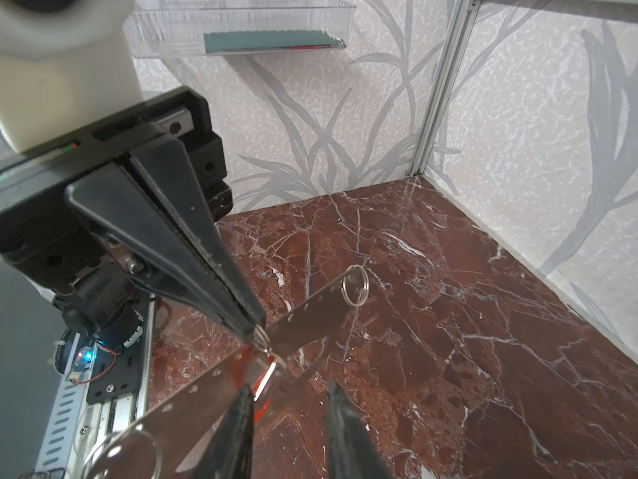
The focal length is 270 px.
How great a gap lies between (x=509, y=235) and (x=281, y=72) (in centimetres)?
59.2

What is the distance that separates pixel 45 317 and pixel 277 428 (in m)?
0.458

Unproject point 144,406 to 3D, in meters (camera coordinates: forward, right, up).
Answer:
(0.353, -0.248, -0.222)

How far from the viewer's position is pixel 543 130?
55.0cm

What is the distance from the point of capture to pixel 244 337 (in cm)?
10.0

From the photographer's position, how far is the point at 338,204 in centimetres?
70.0

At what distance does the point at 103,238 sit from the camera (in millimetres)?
97

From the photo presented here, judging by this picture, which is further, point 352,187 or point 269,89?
point 352,187

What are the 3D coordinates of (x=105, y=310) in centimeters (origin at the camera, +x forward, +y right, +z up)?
(32.5, -28.4, -8.9)

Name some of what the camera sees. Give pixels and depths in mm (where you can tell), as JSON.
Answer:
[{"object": "table", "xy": [451, 331], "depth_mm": 475}, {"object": "keyring", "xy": [266, 375]}, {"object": "keys", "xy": [312, 316]}]

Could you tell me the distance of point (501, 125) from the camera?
0.614 meters

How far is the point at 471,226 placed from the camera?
663 millimetres

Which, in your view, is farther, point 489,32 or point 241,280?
point 489,32

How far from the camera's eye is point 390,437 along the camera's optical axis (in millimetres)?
362

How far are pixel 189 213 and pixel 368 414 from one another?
0.382m

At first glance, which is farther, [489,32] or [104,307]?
[489,32]

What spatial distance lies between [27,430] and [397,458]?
19.54 inches

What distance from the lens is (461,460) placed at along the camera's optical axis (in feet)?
1.163
